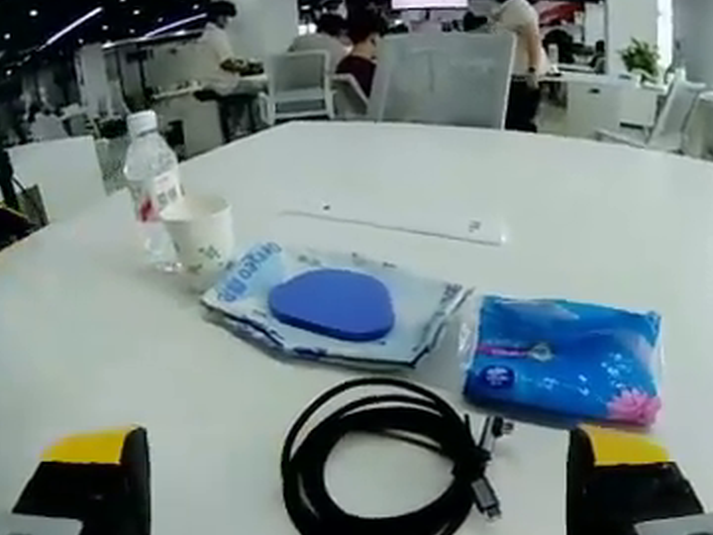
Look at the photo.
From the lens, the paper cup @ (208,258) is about 15.2 inches away.
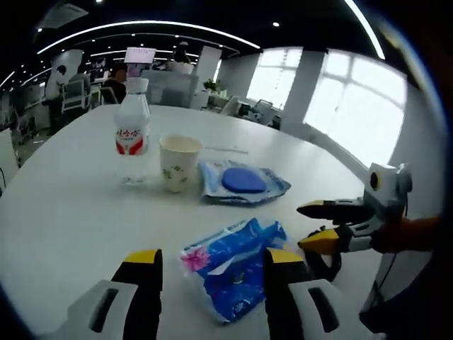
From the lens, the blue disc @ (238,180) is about 11.5 inches away.
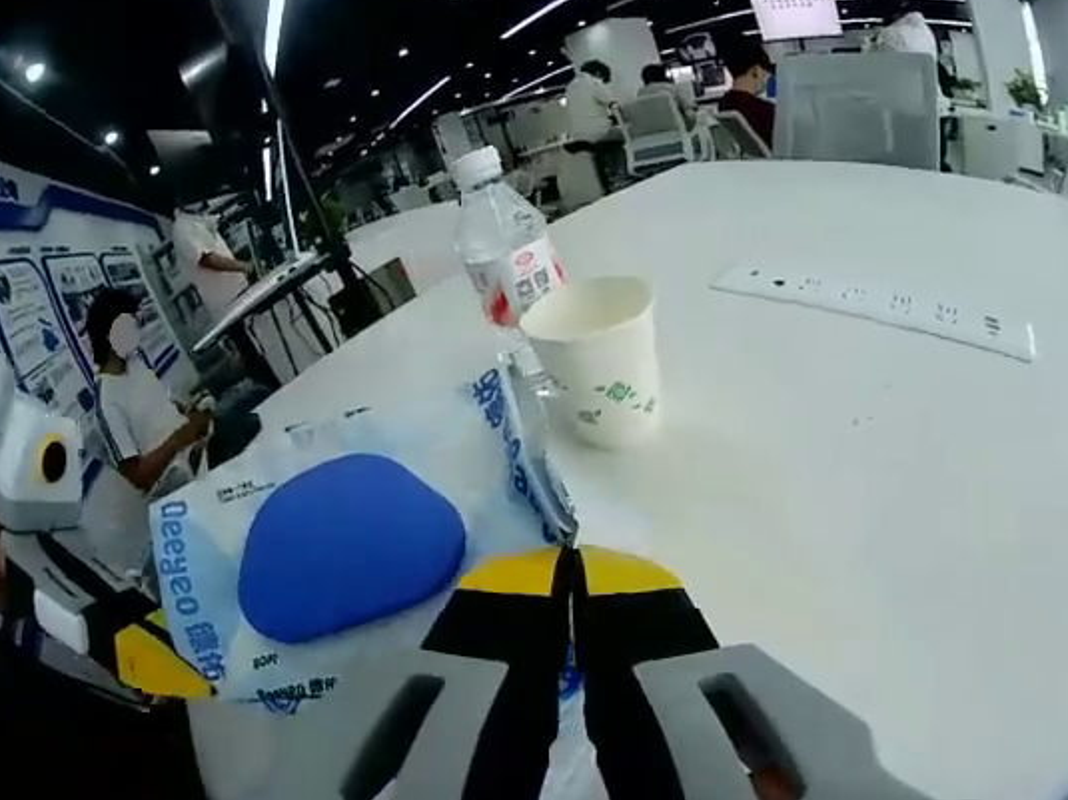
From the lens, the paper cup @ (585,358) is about 8.3 inches away.
